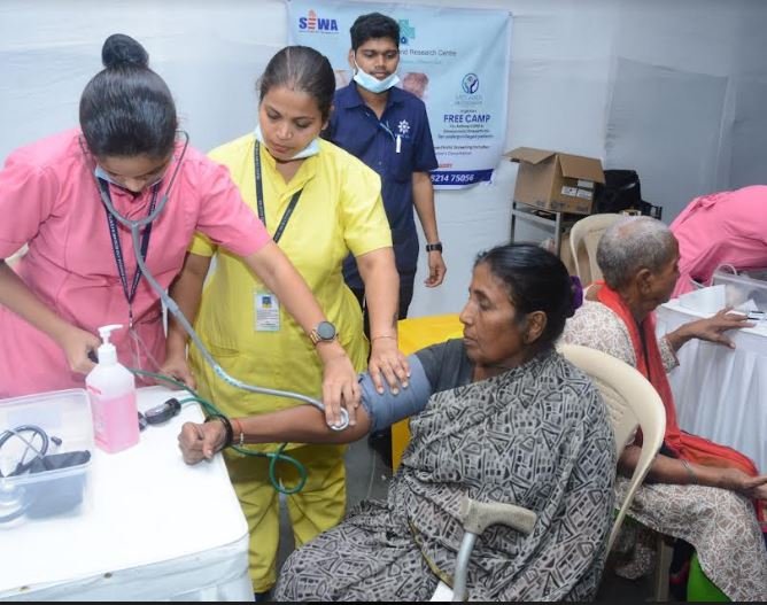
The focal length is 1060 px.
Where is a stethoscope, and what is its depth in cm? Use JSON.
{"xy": [177, 310], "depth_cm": 198.0}
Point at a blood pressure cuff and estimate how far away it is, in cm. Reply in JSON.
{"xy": [397, 402], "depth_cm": 194.7}
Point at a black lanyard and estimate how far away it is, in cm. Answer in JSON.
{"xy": [119, 247], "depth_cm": 184.6}
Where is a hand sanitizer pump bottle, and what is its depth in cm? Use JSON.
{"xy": [113, 398], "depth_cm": 171.5}
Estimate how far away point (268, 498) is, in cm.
232.0
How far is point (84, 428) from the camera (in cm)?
177.6
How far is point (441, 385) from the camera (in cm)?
198.0
